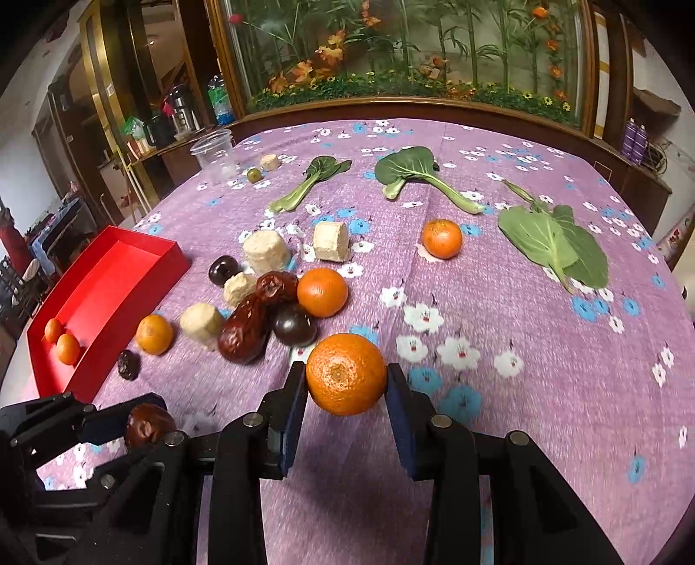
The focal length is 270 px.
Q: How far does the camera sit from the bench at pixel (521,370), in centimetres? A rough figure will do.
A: 14
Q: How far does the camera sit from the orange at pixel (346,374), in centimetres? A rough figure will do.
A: 10
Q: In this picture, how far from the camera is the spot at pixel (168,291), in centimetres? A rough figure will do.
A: 23
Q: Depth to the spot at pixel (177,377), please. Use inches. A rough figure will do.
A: 6
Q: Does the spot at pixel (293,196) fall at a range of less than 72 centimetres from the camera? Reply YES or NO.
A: YES
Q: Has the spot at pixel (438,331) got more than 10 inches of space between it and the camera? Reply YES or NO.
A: NO
